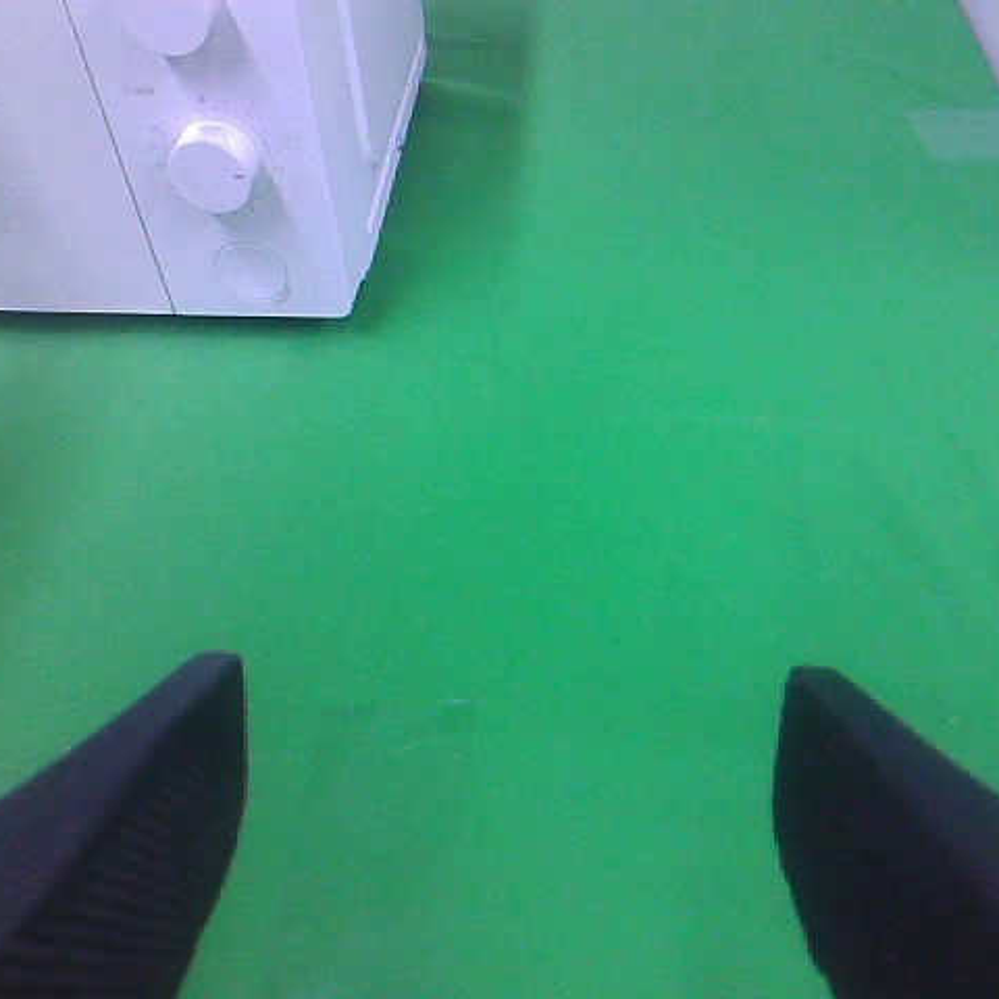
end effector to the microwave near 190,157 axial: 14.2 inches
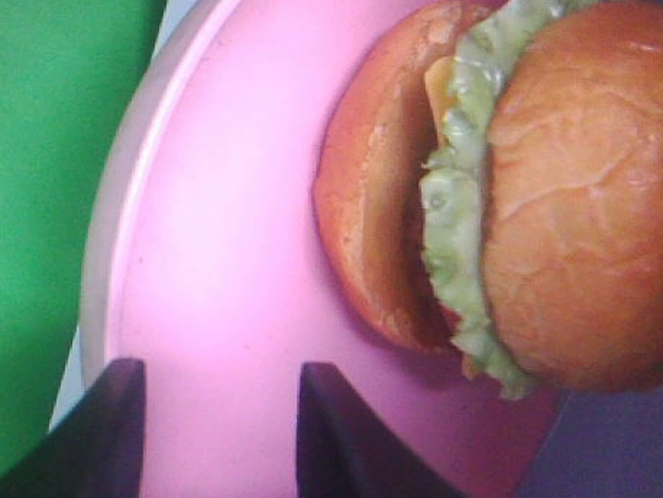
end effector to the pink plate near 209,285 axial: 2.8 inches
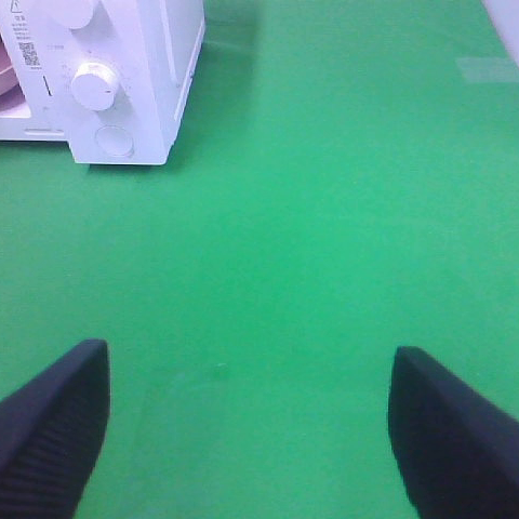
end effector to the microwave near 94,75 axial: 14.1 inches
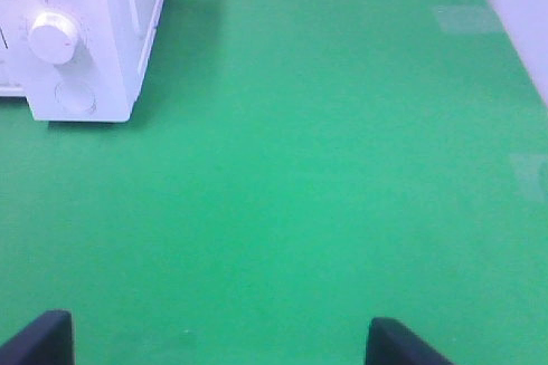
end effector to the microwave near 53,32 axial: 14.0 inches
